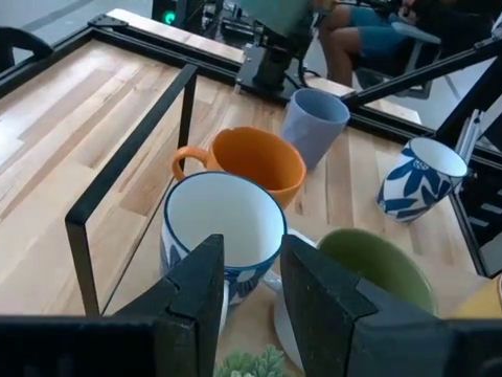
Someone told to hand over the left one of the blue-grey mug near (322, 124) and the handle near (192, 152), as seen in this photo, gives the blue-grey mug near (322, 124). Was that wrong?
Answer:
yes
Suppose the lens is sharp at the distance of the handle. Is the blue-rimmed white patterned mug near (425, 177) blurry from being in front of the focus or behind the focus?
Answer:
behind the focus
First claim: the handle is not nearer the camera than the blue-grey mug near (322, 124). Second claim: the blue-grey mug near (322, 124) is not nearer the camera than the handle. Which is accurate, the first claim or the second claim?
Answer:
the second claim
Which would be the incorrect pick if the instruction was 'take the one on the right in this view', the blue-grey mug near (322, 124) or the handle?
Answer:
the handle
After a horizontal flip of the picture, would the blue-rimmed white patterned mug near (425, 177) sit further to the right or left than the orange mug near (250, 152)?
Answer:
left
